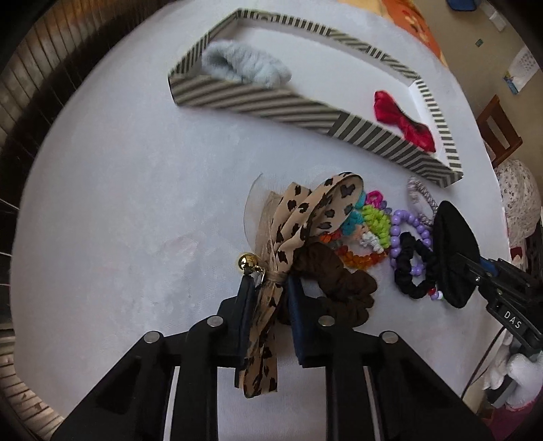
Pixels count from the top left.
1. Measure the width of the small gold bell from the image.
1.3 cm
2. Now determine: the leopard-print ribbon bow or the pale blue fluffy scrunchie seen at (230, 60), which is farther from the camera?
The pale blue fluffy scrunchie
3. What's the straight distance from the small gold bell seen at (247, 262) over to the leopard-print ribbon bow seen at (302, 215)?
4.4 cm
